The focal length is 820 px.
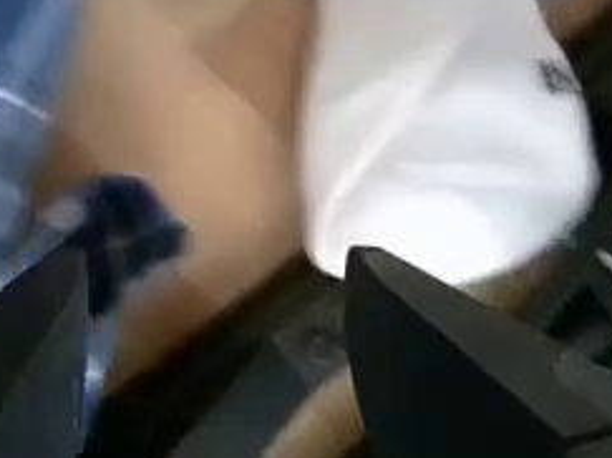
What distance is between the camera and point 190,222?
0.20 meters

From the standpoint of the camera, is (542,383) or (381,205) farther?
(381,205)

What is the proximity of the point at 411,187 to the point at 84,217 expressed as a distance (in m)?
0.07

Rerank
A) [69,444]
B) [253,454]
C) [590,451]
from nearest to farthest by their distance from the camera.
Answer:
[590,451]
[69,444]
[253,454]

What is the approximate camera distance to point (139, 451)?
182mm

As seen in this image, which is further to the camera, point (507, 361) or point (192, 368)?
point (192, 368)

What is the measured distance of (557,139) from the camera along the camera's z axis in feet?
0.62

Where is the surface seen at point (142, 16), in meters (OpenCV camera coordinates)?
(-0.038, -0.049, 0.182)

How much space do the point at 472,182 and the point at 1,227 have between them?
4.02 inches

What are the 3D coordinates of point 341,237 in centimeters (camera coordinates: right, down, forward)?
(0.7, 0.2, 18.6)

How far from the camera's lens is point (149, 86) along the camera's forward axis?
18.7 centimetres

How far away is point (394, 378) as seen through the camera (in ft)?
0.30

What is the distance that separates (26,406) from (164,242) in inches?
3.45

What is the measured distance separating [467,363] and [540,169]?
0.12m

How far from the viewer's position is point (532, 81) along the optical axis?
0.19 m

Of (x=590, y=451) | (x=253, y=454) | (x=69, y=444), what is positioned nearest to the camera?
(x=590, y=451)

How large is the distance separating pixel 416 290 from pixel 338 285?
0.337 ft

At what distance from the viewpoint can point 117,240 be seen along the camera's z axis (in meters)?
0.15

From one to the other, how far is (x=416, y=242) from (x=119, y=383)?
7.8 cm

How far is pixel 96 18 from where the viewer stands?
7.03 inches

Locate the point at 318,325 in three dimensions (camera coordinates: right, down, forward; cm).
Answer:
(0.2, 2.2, 19.3)

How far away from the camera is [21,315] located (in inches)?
3.12
